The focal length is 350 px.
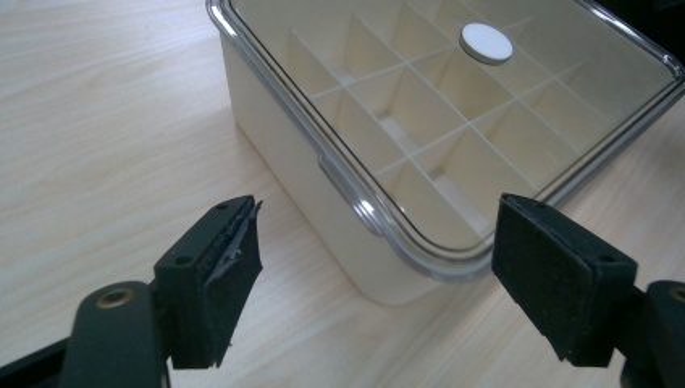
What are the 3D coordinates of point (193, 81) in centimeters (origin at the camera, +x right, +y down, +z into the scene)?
(-11.2, -8.4, 26.1)

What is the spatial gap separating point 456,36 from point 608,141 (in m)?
0.18

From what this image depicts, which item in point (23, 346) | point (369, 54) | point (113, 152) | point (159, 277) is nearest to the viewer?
point (159, 277)

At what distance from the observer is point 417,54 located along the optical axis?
0.30 metres

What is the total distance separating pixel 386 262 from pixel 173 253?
10.3 cm

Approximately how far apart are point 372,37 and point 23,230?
0.25 meters

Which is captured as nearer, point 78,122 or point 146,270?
point 146,270

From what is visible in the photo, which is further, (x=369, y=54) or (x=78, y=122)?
(x=369, y=54)

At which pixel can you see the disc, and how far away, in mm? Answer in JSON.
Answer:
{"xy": [485, 42], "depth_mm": 224}

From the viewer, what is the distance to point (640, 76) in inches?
10.87

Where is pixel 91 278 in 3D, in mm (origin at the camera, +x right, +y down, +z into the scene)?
(-130, 44, 179)

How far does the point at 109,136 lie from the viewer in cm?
22.3

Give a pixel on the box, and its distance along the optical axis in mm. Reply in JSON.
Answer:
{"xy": [451, 122], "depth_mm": 240}

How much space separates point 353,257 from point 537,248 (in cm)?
11.3

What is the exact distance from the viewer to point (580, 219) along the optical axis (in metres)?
0.27

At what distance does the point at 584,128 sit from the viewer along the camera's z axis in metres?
0.28

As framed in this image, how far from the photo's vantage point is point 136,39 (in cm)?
27.1

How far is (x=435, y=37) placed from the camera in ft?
0.95

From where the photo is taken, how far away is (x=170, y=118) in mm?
240
